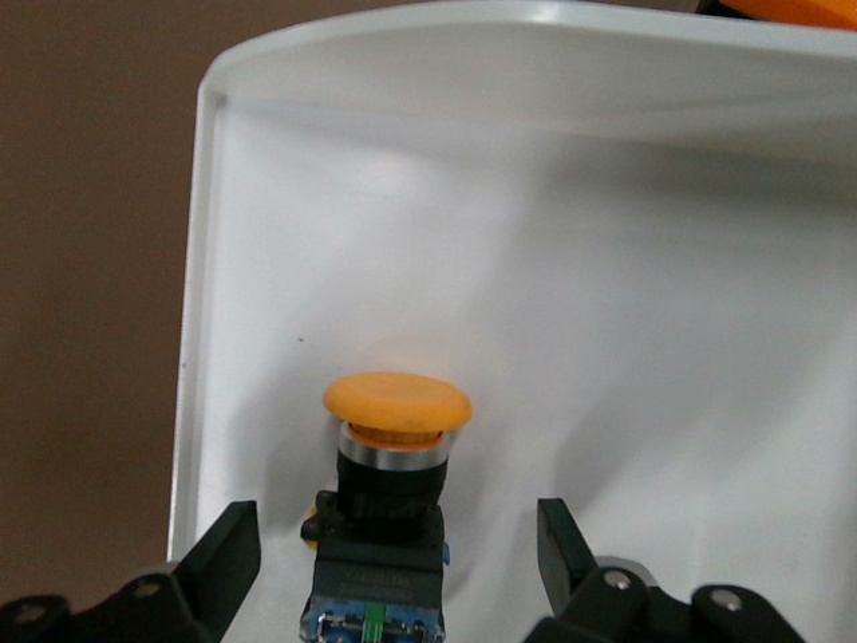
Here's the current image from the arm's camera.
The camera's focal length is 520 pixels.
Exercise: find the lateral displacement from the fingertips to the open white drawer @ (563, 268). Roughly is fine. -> 50 mm right
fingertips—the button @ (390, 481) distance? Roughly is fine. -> about 38 mm
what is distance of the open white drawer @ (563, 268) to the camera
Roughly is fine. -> about 153 mm
